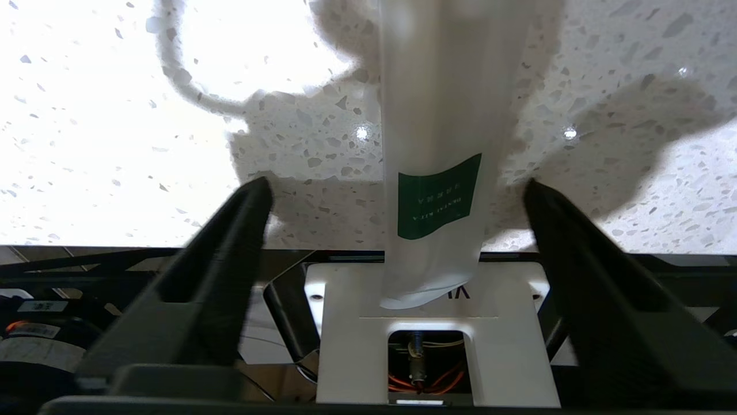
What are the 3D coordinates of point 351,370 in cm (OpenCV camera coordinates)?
(-1.2, 10.4, 24.6)

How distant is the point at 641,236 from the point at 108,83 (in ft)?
0.585

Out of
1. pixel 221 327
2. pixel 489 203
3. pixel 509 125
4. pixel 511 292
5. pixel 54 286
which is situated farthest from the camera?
pixel 54 286

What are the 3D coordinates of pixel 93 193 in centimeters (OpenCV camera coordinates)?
(-9.9, -0.7, 13.3)

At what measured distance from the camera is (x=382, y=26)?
0.279 feet

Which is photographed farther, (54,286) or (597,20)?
(54,286)

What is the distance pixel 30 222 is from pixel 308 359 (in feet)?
1.015

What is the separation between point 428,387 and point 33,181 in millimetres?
326

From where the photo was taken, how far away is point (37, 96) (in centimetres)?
10.7

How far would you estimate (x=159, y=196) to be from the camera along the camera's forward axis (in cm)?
13.3

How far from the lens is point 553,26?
86mm

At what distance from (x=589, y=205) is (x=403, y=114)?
0.246 ft

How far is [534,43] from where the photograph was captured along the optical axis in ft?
0.293

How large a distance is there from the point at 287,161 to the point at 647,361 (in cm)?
10.2

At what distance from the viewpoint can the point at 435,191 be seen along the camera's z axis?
0.110 metres

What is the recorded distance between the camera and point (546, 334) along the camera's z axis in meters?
0.327

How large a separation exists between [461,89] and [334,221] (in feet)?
0.216

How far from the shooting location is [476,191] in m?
0.119

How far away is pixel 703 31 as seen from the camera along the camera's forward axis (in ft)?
0.282

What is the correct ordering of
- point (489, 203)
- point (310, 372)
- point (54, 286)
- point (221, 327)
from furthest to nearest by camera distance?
1. point (310, 372)
2. point (54, 286)
3. point (489, 203)
4. point (221, 327)

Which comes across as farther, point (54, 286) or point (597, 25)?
point (54, 286)

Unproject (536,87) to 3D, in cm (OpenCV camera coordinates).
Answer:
(4.4, -3.2, 9.7)

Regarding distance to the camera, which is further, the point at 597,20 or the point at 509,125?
the point at 509,125
